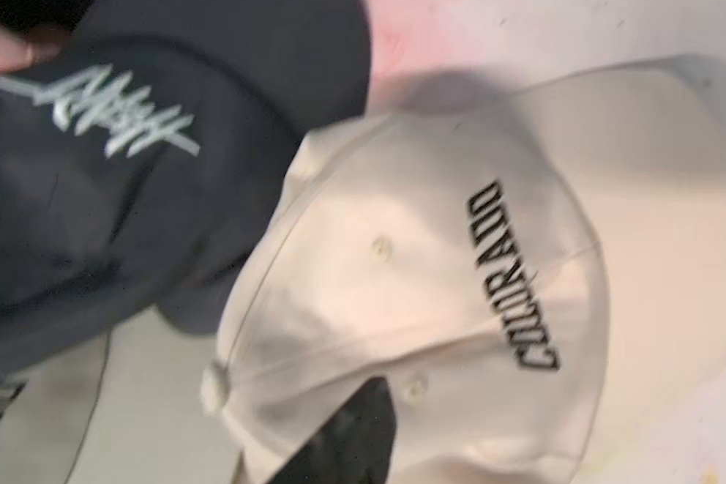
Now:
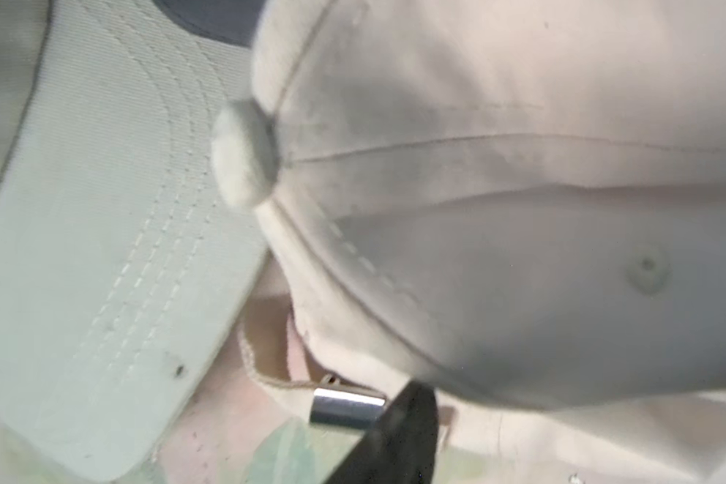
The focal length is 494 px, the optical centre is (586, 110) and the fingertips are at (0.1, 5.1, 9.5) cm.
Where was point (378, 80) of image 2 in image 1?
[274, 336]
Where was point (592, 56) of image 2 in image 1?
[372, 295]
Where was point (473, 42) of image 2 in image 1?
[320, 304]
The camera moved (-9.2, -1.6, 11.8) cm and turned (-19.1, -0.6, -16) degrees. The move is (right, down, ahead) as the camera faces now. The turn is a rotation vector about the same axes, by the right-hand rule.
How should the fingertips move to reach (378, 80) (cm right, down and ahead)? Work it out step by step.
Same point in image 1: (274, 336)
Lens distortion: small
With the camera's turn undone = (274, 336) rotated by (19.1, 0.6, 16) degrees = (275, 74)
Shift in x = 275 - 378 = -103 px
Pixels from centre = 275 - 586 = -311 px
Depth = (focal length * move right - pixels from centre * move ahead) / shift = (494 * (-9.2) - (-311) * 11.8) / (-103) = (-4544.8 - (-3669.8)) / (-103) = -875 / (-103) = 8.5 cm
Right of the camera = (x - centre x) * depth / focal length = (378 - 586) * 8.5 / 494 = -3.6 cm
Down from the camera = (y - centre y) * depth / focal length = (80 - 110) * 8.5 / 494 = -0.5 cm
Offset = (right, down, depth) - fingertips = (-3.6, -0.5, 8.5) - (0.1, 5.1, 9.5) = (-3.7, -5.6, -1.0) cm
Between the fingers? no
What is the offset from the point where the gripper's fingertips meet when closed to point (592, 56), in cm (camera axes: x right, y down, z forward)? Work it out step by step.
Same point in image 1: (372, 295)
Lens distortion: small
With the camera's turn undone = (372, 295) rotated by (19.1, 0.6, 16) degrees = (369, 63)
Shift in x = 369 - 592 = -223 px
Pixels from centre = 369 - 586 = -217 px
Depth = (focal length * move right - pixels from centre * move ahead) / shift = (494 * (-9.2) - (-217) * 11.8) / (-223) = (-4544.8 - (-2560.6)) / (-223) = -1984.2 / (-223) = 8.9 cm
Right of the camera = (x - centre x) * depth / focal length = (592 - 586) * 8.9 / 494 = 0.1 cm
Down from the camera = (y - centre y) * depth / focal length = (56 - 110) * 8.9 / 494 = -1.0 cm
Offset = (right, down, depth) - fingertips = (0.1, -1.0, 8.9) - (0.1, 5.1, 9.5) = (0.0, -6.1, -0.6) cm
Between the fingers? no
